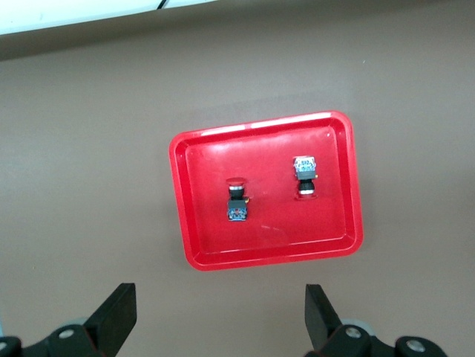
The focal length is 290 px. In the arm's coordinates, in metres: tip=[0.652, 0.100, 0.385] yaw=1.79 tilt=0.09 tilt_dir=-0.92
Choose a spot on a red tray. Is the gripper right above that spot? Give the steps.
Red tray: pixel (286, 227)
Spot straight below the gripper: (251, 188)
Offset right in the image ≈ 0.065 m
Offset up in the image ≈ -0.076 m
Image right, in the arm's axes = (cos(yaw), sin(yaw)) = (cos(1.79), sin(1.79)) = (-0.217, 0.976)
Image up, in the arm's axes = (-sin(yaw), cos(yaw)) = (-0.976, -0.217)
Move = offset right × image right + offset up × image up = 0.065 × (-0.217, 0.976) + (-0.076) × (-0.976, -0.217) = (0.060, 0.080) m
Target = tip + move = (0.652, 0.100) + (0.060, 0.080) = (0.712, 0.180) m
Length of the move = √(0.060² + 0.080²) = 0.100 m
Lined up (within 0.02 m)? 0.100 ≥ 0.02, so no
